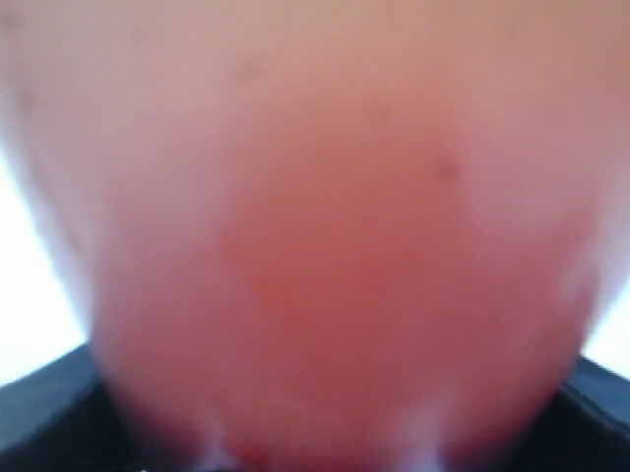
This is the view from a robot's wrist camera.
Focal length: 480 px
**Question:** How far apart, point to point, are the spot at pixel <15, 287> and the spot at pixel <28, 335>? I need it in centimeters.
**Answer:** Somewhere around 3 cm.

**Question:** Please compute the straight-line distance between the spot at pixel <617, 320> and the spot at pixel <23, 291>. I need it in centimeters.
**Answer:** approx 26 cm

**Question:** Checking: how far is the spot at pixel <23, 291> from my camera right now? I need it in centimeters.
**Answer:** Its depth is about 22 cm.

